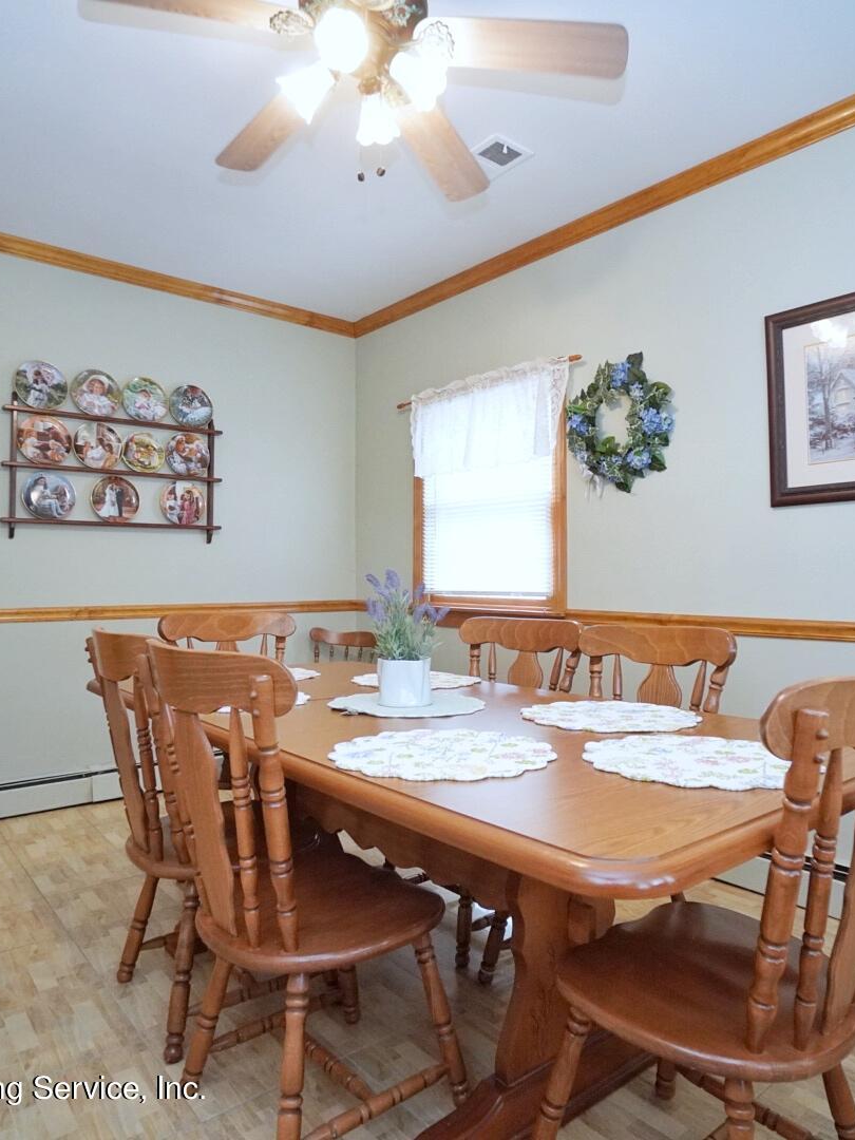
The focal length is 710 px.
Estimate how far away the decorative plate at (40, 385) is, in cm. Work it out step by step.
Opposite edges: (12, 385), (68, 385)
Actual span ≈ 25.7 cm
Span in pixels = 68 - 12 = 56 px
Depth = focal length × actual span / span in pixels = 710 × 25.7 / 56 = 325.8 cm
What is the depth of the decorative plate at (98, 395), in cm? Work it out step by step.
Opposite edges: (70, 392), (120, 392)
Actual span ≈ 24.2 cm
Span in pixels = 120 - 70 = 50 px
Depth = focal length × actual span / span in pixels = 710 × 24.2 / 50 = 343.6 cm
